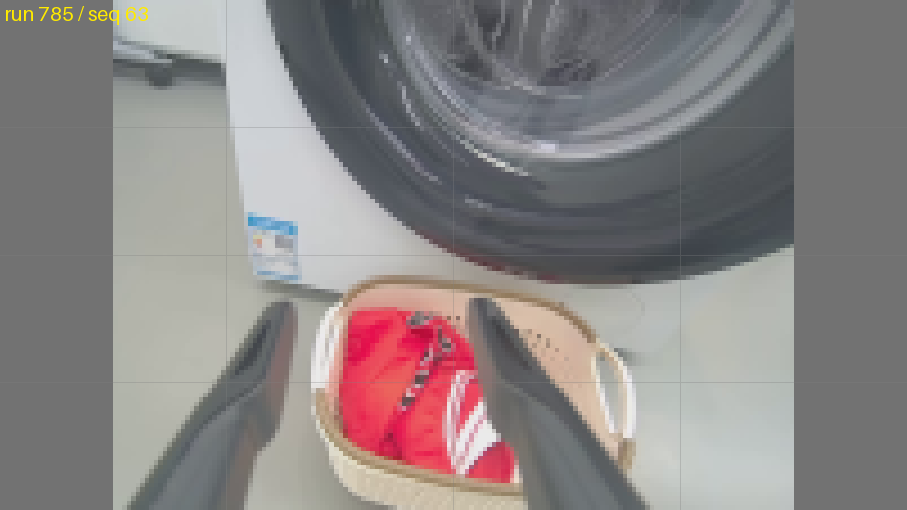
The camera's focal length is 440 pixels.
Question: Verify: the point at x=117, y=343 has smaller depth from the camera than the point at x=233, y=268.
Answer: Yes.

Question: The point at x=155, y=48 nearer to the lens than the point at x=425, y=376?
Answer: No.

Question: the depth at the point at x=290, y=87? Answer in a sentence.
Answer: The camera is 418 millimetres from the point at x=290, y=87.

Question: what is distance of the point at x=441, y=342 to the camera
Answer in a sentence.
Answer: Its depth is about 481 millimetres.

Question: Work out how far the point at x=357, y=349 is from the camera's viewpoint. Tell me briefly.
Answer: Looks like 469 millimetres.

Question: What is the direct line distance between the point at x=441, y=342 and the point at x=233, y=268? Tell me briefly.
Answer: Looks like 350 millimetres.

